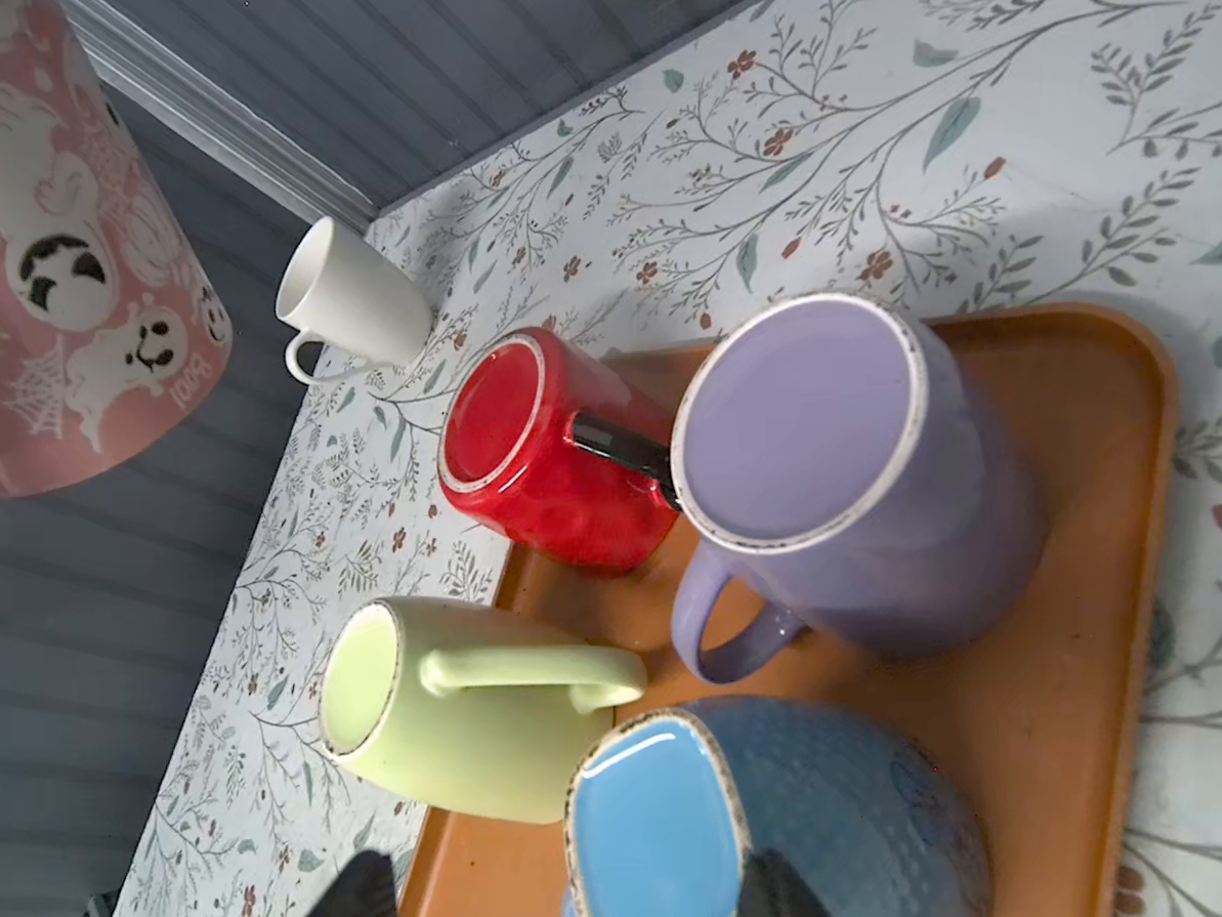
### Looking through the camera, which side of the upside-down purple mug at x=845, y=469 does the red mug at x=545, y=448 not sit on, right or left?
Right

### If this photo were turned upside down, which would then appear higher in it: the yellow mug at x=462, y=703 or the upside-down purple mug at x=845, y=469?
The yellow mug

### If the camera swivels sideways, in which direction, left or right, is the upside-down purple mug at x=845, y=469 lost before it is ever centred?
Left

### If I poke the white mug at x=343, y=305 on its left side, will it slide toward the centre of the photo?
Yes

### A laser rangefinder at the camera fires one pulse that strikes both the white mug at x=343, y=305 and the red mug at x=545, y=448. Does the reflection off the white mug at x=343, y=305 come back later?
Yes

### Were the photo printed and hung upside down on a wall, which of the upside-down purple mug at x=845, y=469 or the yellow mug at x=462, y=703 would be seen nearer the floor?
The upside-down purple mug

